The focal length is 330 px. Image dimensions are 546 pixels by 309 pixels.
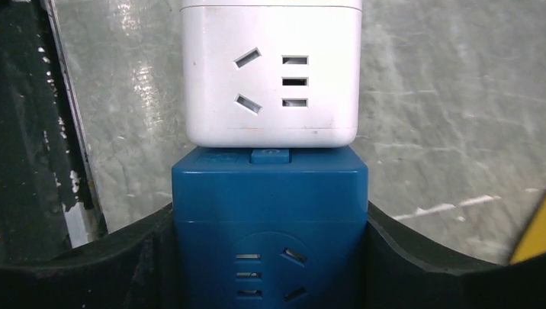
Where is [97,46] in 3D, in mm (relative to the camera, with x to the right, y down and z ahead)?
(-90, -55, 172)

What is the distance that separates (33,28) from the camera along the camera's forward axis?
17.0 centimetres

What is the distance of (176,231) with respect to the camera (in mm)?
104

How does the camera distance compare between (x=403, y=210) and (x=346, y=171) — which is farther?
(x=403, y=210)

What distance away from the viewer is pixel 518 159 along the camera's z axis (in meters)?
0.182

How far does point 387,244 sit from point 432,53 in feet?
0.442

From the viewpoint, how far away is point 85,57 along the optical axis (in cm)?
17.3

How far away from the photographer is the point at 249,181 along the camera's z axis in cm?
9.4

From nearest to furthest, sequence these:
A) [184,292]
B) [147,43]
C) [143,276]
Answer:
[143,276] < [184,292] < [147,43]

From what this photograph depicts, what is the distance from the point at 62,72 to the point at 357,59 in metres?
0.152

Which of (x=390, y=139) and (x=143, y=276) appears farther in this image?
(x=390, y=139)

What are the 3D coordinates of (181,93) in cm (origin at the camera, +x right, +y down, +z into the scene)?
(-4.7, -3.2, 17.5)

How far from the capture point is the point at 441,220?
0.602ft

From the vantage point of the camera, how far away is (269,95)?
100mm

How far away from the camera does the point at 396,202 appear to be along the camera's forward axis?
0.597ft

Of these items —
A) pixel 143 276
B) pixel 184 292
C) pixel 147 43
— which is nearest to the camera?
pixel 143 276

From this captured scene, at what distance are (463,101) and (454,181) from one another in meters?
0.045

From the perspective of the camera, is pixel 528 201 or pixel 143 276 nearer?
pixel 143 276

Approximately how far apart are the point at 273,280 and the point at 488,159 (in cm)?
15.1

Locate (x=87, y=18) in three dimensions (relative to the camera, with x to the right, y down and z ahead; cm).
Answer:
(-9.4, -6.9, 17.1)

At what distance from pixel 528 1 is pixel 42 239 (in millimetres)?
293

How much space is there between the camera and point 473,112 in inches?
7.05

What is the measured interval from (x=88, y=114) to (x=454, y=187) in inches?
7.96
